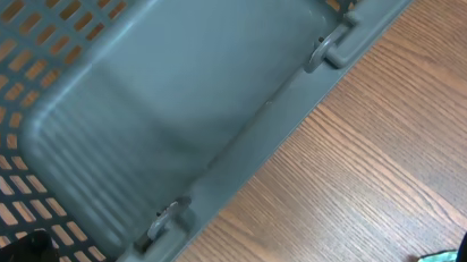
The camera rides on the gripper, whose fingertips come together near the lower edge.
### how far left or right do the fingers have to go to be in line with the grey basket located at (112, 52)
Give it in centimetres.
left by 15.5 cm

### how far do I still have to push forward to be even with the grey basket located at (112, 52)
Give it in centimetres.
approx. 37.1 cm

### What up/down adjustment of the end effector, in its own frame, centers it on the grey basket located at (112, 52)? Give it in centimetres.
down by 4.7 cm

